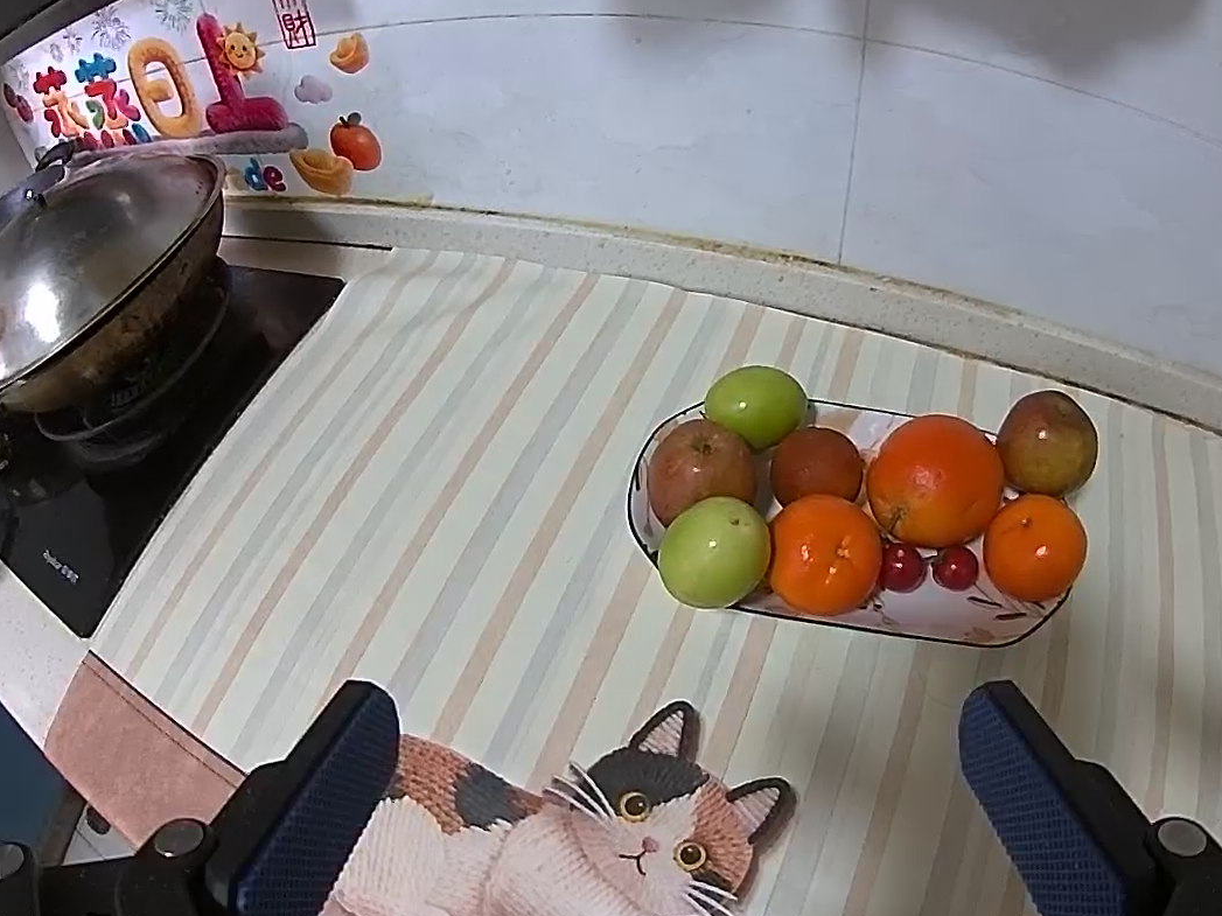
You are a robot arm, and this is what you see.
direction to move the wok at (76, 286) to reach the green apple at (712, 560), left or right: right
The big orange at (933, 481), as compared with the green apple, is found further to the right in the image.
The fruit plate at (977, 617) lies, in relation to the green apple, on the right side of it in the image.
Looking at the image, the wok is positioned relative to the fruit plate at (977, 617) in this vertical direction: up.
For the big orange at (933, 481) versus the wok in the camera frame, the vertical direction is down.
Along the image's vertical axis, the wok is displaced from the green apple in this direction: up.
